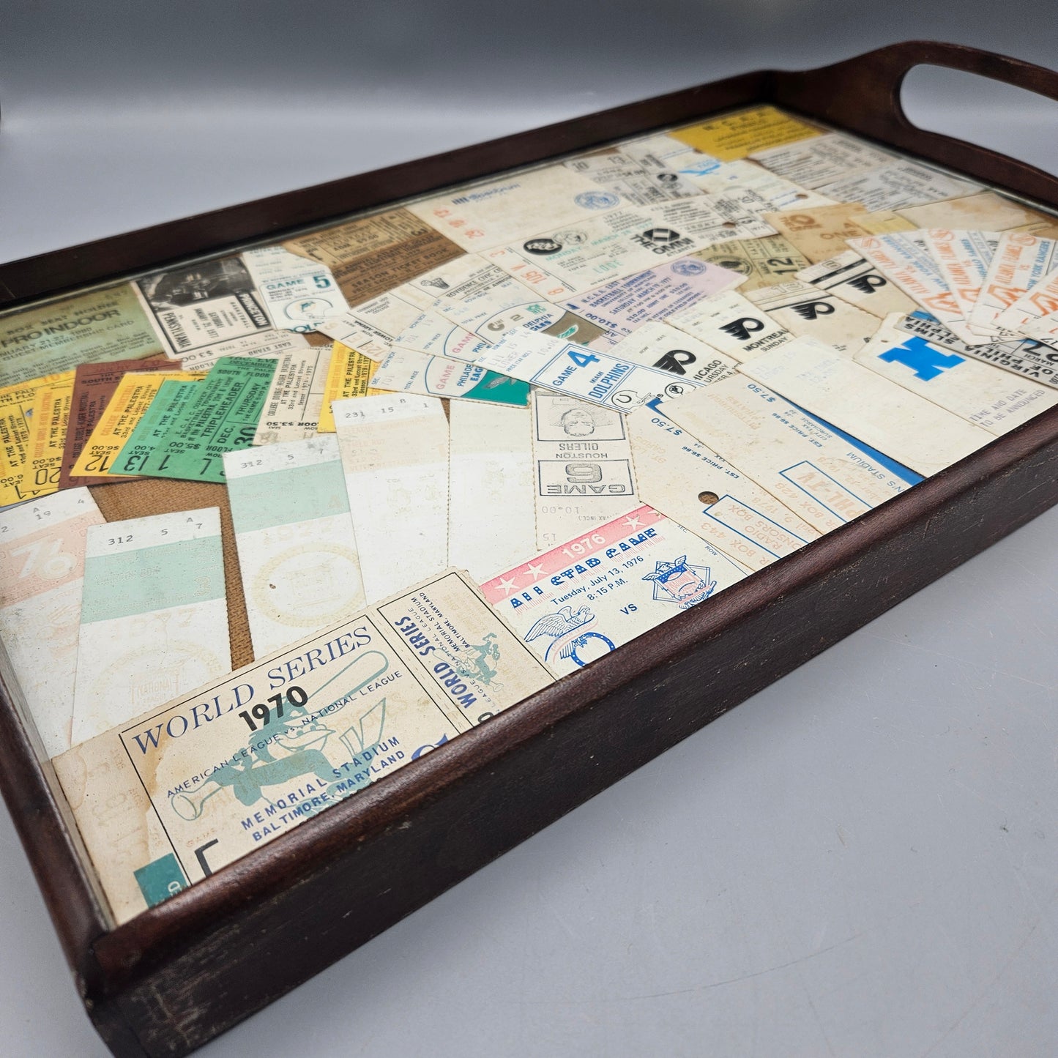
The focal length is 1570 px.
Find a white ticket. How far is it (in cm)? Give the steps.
Location: (608, 589)
Edge pixels: (507, 620), (723, 554)
Span in the image = √((723 - 507)² + (620 - 554)²) = 226 px
Real span ≈ 8.0 cm
Depth = focal length × real span / span in the image = 1570 × 8.0 / 226 = 55.6 cm
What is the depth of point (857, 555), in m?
0.554
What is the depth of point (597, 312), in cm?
69.7
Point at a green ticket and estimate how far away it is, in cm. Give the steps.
Location: (213, 421)
Edge pixels: (166, 476), (266, 360)
Span in the image = √((266 - 166)² + (476 - 360)²) = 153 px
Real span ≈ 6.2 cm
Depth = focal length × real span / span in the image = 1570 × 6.2 / 153 = 63.6 cm
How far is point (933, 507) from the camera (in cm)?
57.0
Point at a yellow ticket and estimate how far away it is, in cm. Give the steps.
Location: (744, 132)
Edge pixels: (670, 135), (818, 129)
Span in the image = √((818 - 670)² + (135 - 129)²) = 148 px
Real span ≈ 8.1 cm
Depth = focal length × real span / span in the image = 1570 × 8.1 / 148 = 85.9 cm
